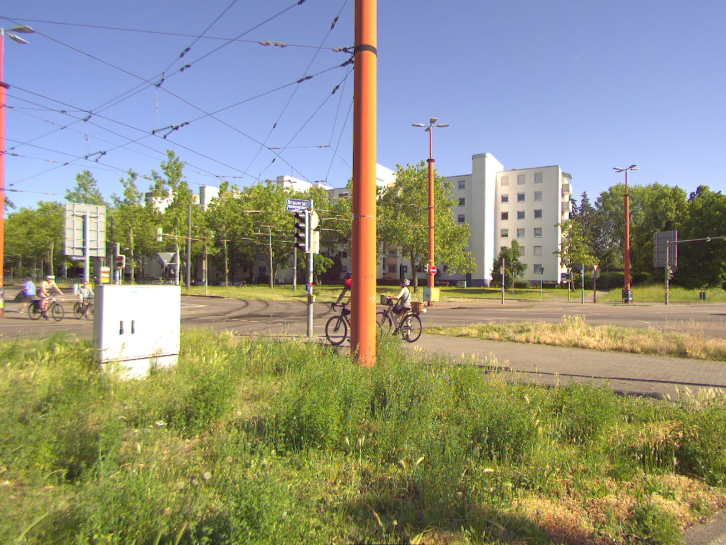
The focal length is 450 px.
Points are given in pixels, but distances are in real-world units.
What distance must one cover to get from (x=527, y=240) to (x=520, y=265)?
516 inches

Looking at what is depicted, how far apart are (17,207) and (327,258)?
43554 millimetres

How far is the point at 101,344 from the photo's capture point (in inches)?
262

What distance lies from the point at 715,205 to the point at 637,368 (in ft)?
207

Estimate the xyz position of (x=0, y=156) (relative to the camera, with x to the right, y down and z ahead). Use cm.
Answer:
(-1628, -502, 2113)

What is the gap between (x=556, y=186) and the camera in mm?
68035

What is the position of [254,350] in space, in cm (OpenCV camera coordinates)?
(-189, 131, 794)

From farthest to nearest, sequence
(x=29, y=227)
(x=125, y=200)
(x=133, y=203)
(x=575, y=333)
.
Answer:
(x=29, y=227)
(x=125, y=200)
(x=133, y=203)
(x=575, y=333)

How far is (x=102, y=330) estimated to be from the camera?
6.65 metres

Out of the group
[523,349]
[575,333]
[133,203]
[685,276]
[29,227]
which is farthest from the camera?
[29,227]

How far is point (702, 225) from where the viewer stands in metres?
55.7

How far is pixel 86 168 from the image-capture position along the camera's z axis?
57654 mm

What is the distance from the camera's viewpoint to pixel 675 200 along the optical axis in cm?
7276

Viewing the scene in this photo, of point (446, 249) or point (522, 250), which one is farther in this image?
point (522, 250)

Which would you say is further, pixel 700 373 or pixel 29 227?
pixel 29 227

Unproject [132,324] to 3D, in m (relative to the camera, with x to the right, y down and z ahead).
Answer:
(-3.49, 0.77, 7.02)

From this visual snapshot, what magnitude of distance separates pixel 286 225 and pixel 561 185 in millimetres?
44226

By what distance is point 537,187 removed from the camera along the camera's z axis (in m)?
69.3

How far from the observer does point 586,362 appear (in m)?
8.26

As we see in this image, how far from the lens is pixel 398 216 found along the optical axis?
5169cm

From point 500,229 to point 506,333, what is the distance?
63.5m

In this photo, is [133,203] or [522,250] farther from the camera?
[522,250]

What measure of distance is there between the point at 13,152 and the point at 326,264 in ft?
187
